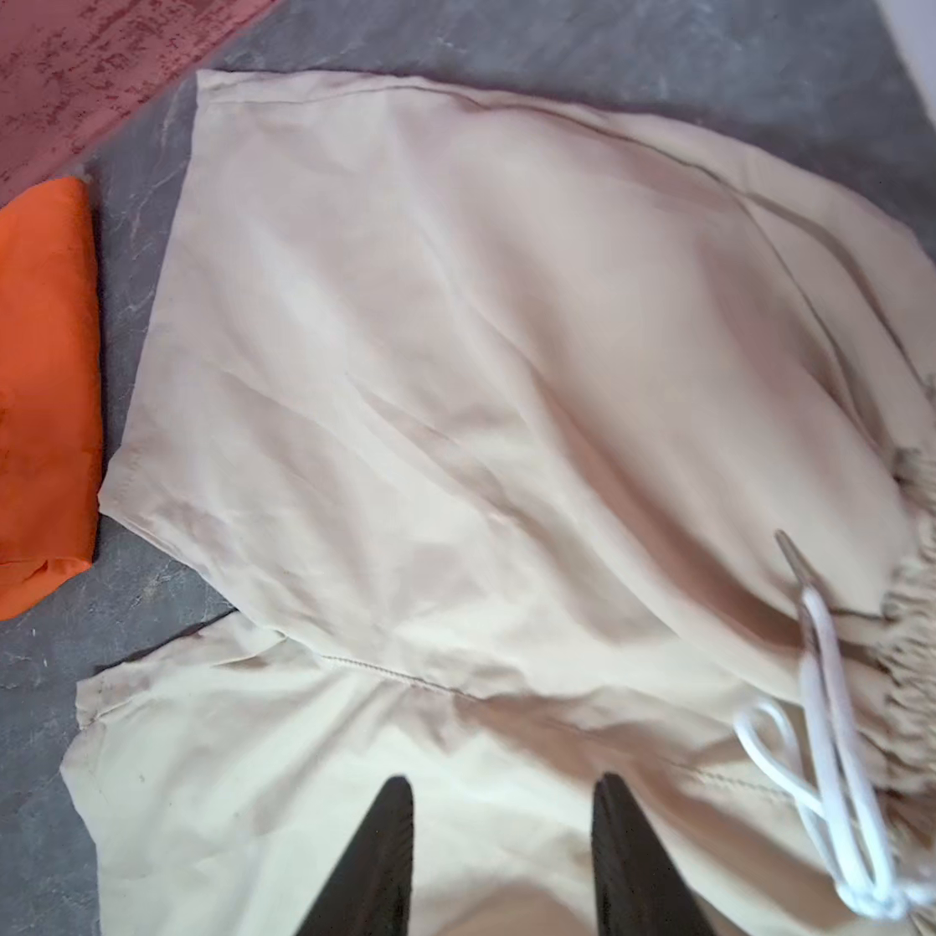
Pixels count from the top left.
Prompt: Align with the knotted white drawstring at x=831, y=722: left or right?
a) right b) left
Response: a

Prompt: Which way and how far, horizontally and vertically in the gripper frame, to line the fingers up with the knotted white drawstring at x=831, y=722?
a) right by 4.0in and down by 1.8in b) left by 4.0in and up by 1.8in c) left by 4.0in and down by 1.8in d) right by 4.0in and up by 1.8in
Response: a

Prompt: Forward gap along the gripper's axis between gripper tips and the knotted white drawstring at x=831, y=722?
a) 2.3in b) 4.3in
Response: a

